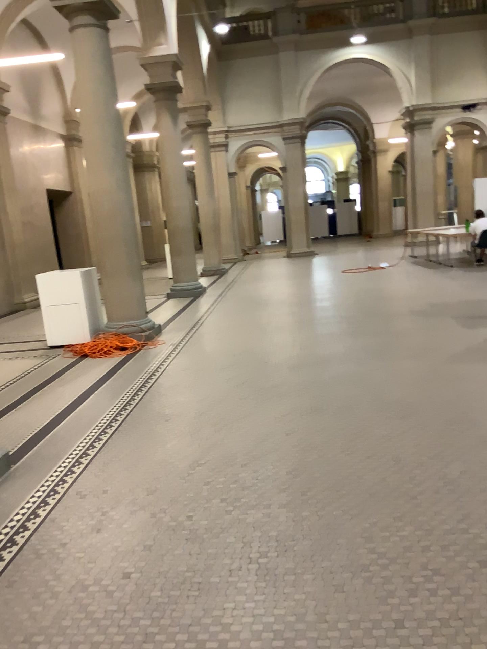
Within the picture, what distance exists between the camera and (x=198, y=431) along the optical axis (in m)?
3.83

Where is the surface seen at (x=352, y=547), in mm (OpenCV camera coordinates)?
(486, 1015, 2373)

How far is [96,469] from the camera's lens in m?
3.36

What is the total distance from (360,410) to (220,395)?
1.20 m

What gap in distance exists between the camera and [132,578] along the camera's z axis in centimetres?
231

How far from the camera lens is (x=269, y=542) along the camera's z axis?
2463mm

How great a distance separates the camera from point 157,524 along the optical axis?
8.82 feet

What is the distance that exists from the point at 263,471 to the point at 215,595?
1.04m

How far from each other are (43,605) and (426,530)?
168 cm

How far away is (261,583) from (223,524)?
475 mm

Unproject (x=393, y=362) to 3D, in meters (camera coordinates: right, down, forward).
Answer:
(1.40, 0.42, 5.00)

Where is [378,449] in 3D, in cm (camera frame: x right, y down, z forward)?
(83, 81, 331)

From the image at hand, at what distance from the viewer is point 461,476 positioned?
2.88m

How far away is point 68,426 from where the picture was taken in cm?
414

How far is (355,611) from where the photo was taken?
2004mm

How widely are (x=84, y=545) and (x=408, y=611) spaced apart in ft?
4.89

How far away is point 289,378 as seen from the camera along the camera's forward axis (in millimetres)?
4848
